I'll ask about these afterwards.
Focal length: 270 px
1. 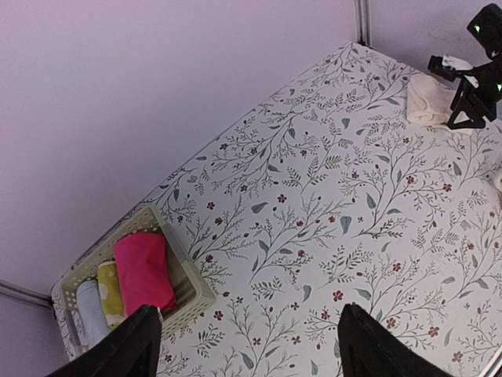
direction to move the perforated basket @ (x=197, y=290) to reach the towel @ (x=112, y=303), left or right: left
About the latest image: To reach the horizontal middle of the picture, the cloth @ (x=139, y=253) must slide right.
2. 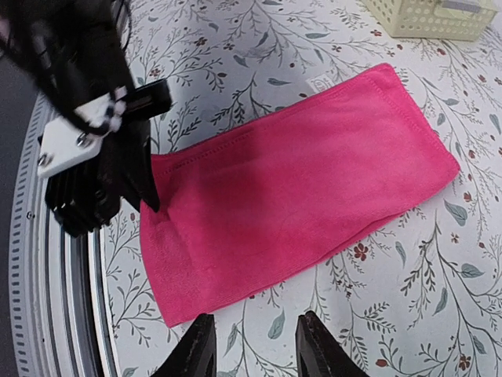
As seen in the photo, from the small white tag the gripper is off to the left.
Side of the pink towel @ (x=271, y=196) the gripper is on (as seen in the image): left
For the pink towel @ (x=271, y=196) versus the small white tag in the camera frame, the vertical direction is down.
